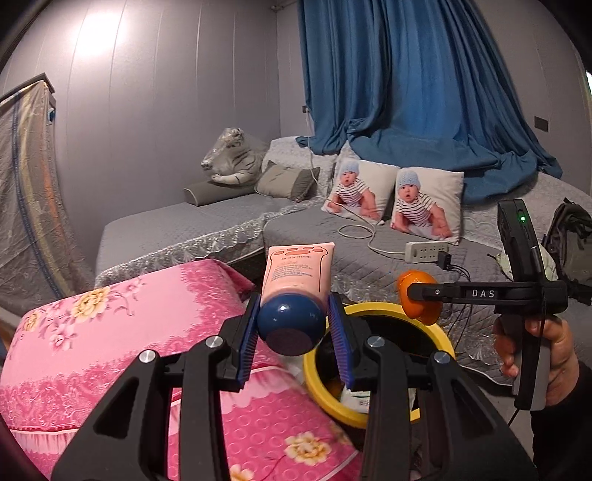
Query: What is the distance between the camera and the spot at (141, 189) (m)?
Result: 1.539 m
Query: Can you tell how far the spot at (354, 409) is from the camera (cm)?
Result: 33.1 cm
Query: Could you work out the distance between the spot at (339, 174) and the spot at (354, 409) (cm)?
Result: 132.5 cm
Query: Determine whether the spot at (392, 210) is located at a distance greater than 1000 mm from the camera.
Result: Yes
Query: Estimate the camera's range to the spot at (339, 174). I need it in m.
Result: 1.414 m
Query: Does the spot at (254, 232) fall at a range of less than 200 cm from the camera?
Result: Yes
